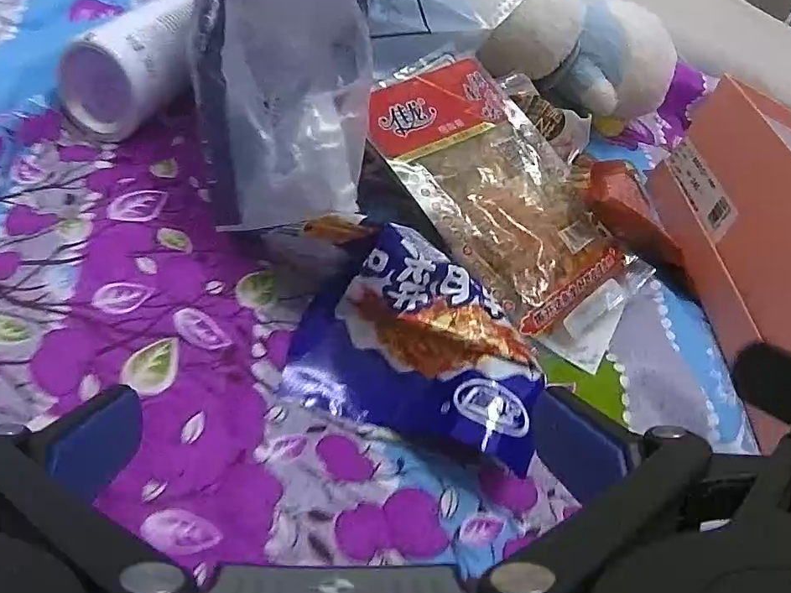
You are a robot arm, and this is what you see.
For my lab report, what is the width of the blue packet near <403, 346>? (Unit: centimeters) 9.6
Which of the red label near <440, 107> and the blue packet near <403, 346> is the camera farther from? red label
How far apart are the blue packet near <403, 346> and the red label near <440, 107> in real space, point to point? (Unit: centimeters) 16.4
